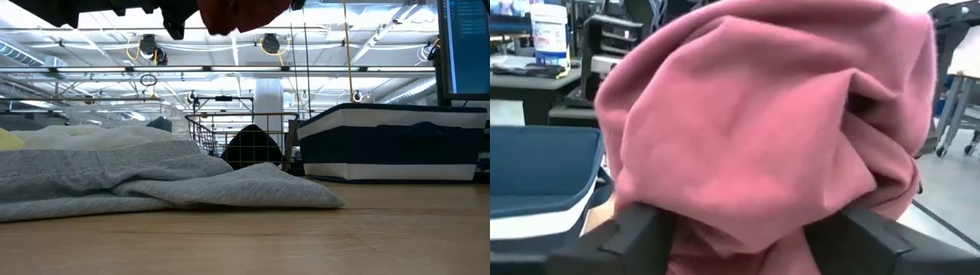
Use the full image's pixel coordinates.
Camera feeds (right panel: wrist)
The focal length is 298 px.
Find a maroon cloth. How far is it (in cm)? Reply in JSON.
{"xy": [732, 218], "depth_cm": 7.4}
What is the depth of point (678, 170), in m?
0.077
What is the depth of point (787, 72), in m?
0.077
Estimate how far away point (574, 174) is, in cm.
55.0
